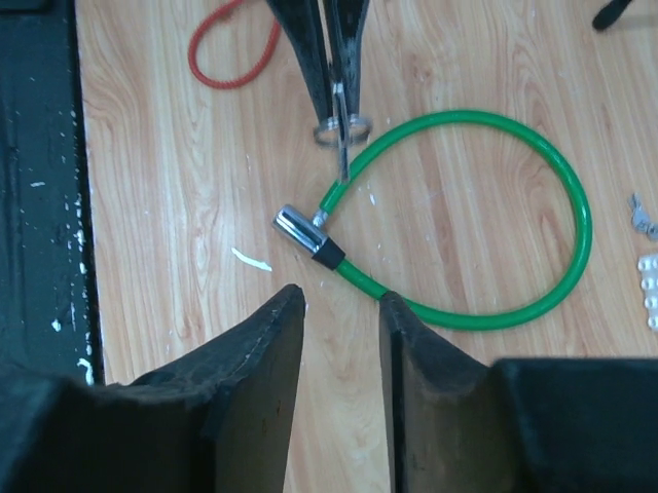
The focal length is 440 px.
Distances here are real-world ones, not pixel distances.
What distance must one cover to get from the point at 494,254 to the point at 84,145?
33.3 cm

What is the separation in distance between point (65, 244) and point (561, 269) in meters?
0.389

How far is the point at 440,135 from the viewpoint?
1.214 ft

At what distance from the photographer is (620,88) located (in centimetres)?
39.4

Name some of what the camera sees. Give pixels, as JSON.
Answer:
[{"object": "green cable lock", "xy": [471, 116]}]

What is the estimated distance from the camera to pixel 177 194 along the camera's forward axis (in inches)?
13.52

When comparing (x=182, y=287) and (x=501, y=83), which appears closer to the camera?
(x=182, y=287)

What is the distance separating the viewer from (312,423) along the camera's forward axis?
1.061 feet

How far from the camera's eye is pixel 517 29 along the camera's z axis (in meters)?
0.395

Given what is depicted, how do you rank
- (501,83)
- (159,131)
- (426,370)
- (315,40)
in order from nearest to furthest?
(426,370), (315,40), (159,131), (501,83)

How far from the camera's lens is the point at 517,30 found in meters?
0.394

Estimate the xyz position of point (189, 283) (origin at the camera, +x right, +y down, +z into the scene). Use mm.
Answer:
(-102, 28, 333)

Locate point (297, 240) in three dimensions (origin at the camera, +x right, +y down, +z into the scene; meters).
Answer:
(-0.023, -0.004, 0.327)

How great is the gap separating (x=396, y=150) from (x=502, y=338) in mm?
176

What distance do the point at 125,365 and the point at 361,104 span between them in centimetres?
27.0

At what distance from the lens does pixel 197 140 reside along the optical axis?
352 mm

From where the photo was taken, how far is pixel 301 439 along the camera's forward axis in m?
0.321
